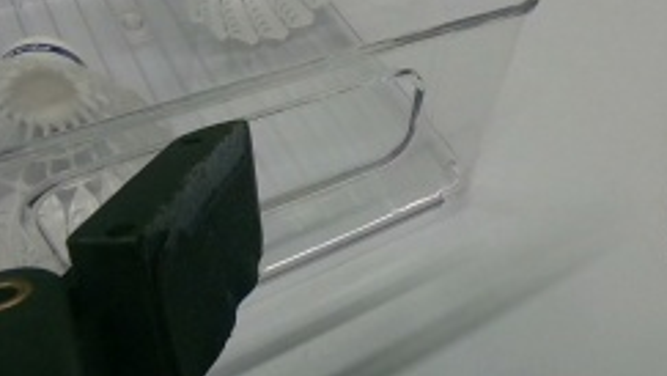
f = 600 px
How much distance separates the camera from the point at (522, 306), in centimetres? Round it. About 17 centimeters.
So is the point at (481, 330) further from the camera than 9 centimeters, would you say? Yes.
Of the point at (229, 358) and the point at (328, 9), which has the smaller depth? The point at (229, 358).
